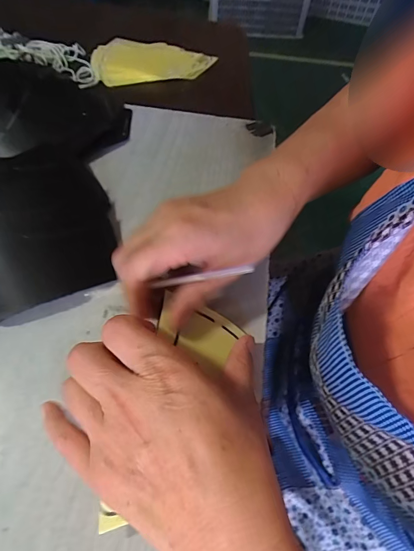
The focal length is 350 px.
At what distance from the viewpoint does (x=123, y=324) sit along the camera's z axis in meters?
0.20

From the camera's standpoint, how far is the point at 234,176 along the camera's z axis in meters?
0.37

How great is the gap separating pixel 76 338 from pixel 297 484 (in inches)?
10.31

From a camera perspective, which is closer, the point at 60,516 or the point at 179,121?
the point at 60,516

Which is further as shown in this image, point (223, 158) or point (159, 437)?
point (223, 158)

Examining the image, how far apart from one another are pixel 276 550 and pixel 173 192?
0.954 feet

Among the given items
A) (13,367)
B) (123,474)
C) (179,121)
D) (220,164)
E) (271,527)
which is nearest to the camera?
(271,527)

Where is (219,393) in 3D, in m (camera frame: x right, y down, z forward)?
(0.006, 0.061, 0.182)

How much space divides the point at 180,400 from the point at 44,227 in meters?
0.19

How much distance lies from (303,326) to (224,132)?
0.774 feet

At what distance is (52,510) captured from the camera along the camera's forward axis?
0.21 metres

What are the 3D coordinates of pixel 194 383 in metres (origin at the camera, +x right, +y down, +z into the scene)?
(-0.006, 0.055, 0.179)

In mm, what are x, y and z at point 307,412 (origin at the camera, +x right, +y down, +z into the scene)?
(95, 131, 335)

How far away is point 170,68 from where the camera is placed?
48.4 centimetres

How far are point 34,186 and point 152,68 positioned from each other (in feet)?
0.94

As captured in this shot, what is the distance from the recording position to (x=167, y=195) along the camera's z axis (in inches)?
13.78

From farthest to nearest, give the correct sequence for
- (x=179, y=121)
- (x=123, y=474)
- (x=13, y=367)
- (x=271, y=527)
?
1. (x=179, y=121)
2. (x=13, y=367)
3. (x=123, y=474)
4. (x=271, y=527)

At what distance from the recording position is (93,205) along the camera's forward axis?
12.93 inches

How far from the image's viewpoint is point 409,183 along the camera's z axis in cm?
22.9

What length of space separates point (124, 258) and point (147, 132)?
0.745 feet

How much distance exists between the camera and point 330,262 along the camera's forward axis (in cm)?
46.2

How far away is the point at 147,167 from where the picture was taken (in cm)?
36.8

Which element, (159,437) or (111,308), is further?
(111,308)
